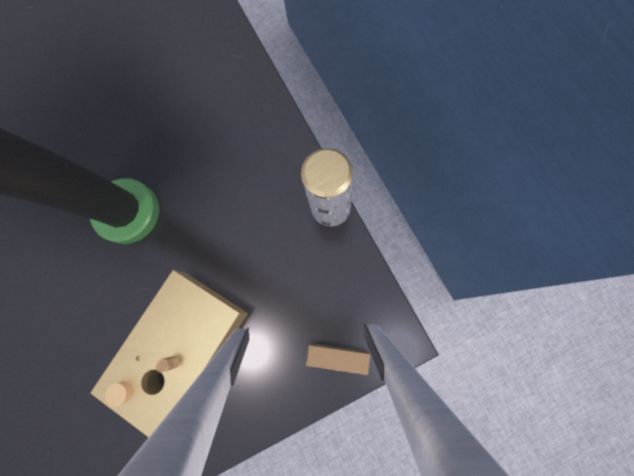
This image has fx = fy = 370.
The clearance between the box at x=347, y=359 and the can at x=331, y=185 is 153 mm.
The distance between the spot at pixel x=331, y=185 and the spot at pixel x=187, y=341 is 253 mm.
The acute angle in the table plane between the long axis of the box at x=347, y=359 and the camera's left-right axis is 8 degrees.
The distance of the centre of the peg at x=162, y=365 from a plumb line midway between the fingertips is 190 mm.
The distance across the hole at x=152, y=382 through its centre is 29 mm.
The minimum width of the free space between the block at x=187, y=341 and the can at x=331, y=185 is 152 mm.
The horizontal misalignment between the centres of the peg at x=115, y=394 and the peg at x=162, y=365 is 69 mm.
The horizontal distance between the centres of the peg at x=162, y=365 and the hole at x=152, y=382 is 33 mm.
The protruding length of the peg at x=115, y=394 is 13 mm.
